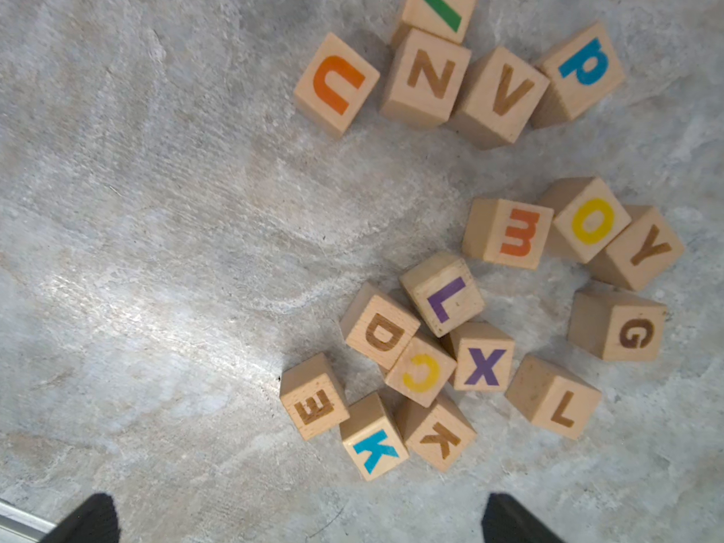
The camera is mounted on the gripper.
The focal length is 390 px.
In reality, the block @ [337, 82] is 3.0 cm wide.
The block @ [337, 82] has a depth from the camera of 17.7 cm.
